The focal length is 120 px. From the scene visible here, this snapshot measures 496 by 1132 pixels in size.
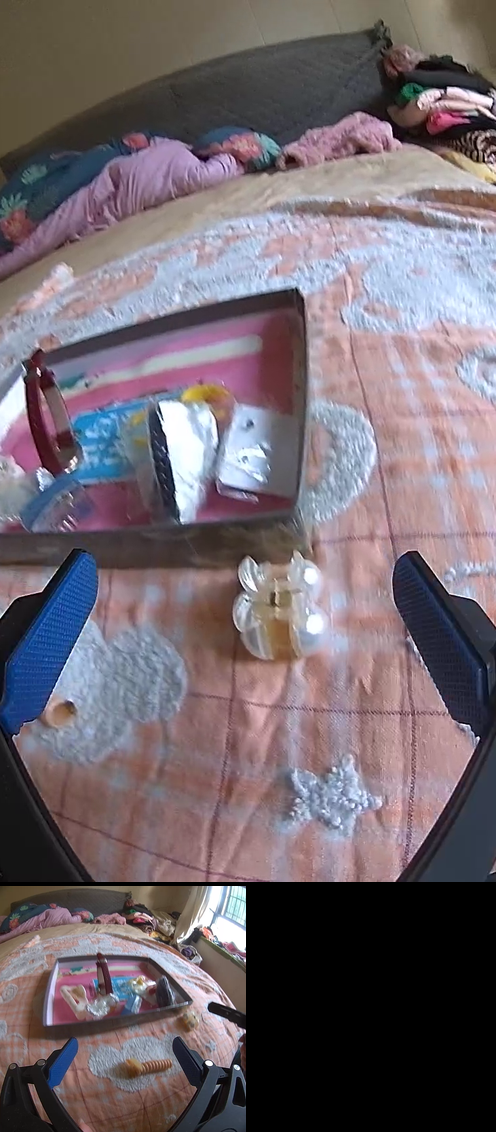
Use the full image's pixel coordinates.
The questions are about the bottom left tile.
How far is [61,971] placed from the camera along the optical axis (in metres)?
0.281

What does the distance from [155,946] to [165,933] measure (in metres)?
1.104

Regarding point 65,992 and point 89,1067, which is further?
point 65,992

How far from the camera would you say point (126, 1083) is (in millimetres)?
142

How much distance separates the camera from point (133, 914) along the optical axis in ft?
4.031

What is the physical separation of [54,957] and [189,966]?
0.630m

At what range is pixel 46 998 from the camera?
0.552ft

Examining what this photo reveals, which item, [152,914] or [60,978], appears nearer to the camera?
[60,978]

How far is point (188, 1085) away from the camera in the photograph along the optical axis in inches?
5.79

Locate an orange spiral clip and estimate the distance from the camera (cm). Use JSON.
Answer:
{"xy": [148, 1067], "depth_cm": 15.4}

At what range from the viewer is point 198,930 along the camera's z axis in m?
1.280

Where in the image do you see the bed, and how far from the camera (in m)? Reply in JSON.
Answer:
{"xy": [105, 1103], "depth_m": 0.117}

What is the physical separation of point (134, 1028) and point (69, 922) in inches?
56.10

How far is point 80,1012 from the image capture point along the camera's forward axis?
0.178 meters

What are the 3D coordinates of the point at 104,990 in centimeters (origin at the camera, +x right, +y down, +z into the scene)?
(-3.9, -3.9, 24.3)

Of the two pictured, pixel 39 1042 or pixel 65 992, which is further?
pixel 65 992

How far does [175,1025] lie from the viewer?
0.233 m

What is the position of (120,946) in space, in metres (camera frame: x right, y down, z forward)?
(-0.012, -0.304, 0.515)

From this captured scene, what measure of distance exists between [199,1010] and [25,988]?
1.528ft
